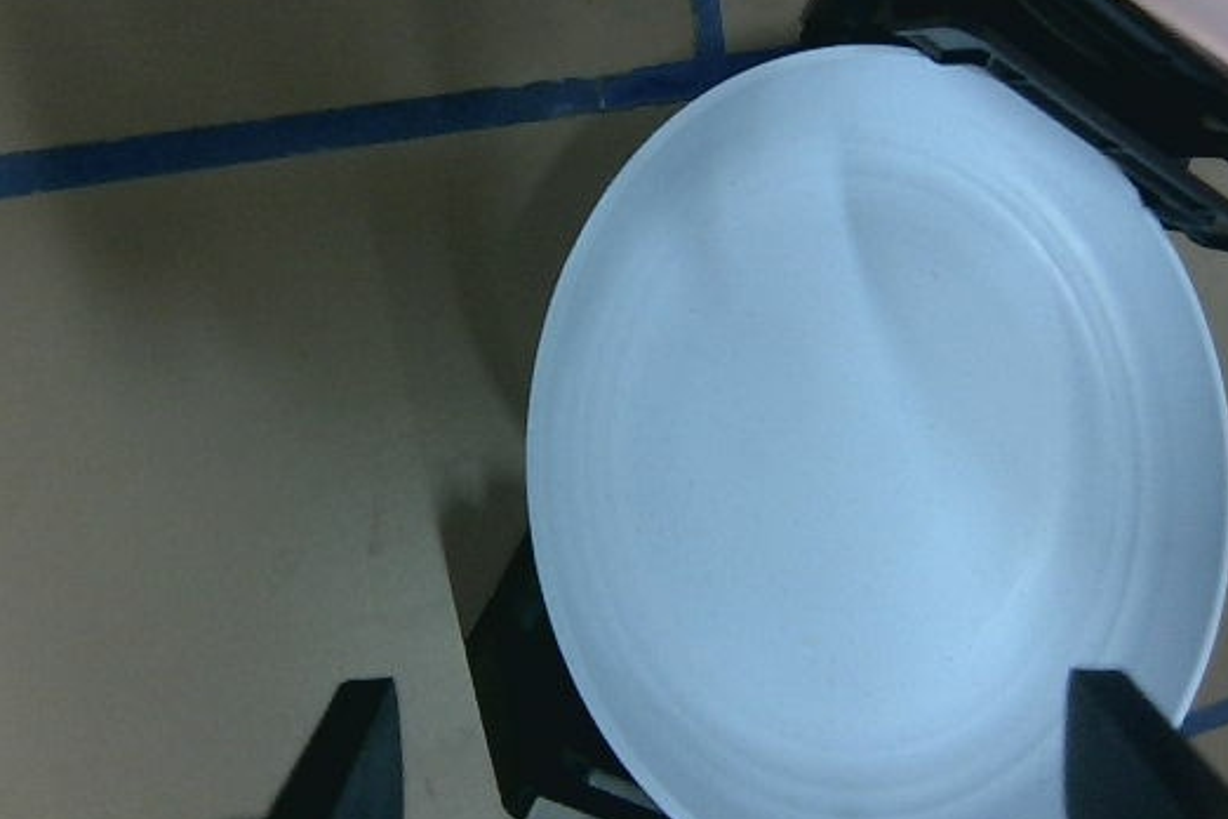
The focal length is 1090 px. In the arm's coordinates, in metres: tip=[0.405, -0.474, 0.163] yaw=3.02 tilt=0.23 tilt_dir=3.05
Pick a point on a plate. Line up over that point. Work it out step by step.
Plate: at (881, 460)
Spot straight below the gripper: (605, 524)
Gap right in the picture ≈ 0.079 m
Gap up in the picture ≈ 0.003 m
Picture right, in the arm's axes = (cos(yaw), sin(yaw)) = (cos(3.02), sin(3.02)) = (-0.993, 0.121)
Picture up, in the arm's axes = (-sin(yaw), cos(yaw)) = (-0.121, -0.993)
Move = gap right * picture right + gap up * picture up = 0.079 * (-0.993, 0.121) + 0.003 * (-0.121, -0.993) = (-0.079, 0.007) m
Target = tip + move = (0.405, -0.474) + (-0.079, 0.007) = (0.326, -0.467) m
Distance to move = sqrt((-0.079)^2 + 0.007^2) = 0.079 m
Already lined up (within 0.02 m)? 0.079 >= 0.02, so no
